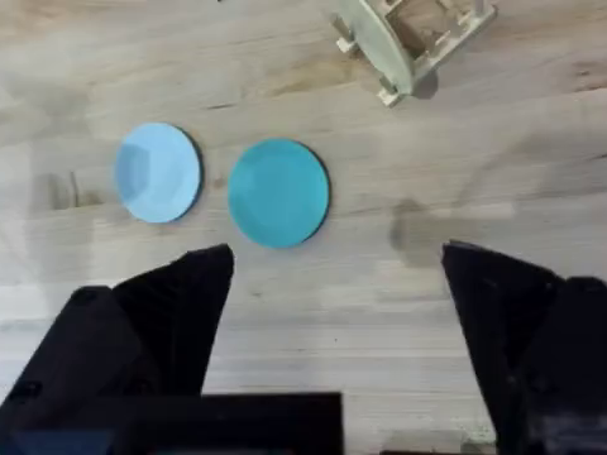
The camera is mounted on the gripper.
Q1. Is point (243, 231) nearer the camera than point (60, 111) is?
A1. Yes.

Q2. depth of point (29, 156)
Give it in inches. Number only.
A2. 24.2

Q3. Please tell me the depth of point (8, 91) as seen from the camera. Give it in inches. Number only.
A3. 24.4

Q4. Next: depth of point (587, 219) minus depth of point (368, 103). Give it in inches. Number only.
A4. -2.4

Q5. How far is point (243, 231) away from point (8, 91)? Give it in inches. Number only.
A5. 15.0

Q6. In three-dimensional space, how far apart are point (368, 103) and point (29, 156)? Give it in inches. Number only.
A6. 17.5

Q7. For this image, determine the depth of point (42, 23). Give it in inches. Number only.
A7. 23.4

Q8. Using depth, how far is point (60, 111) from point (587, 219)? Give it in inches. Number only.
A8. 23.8

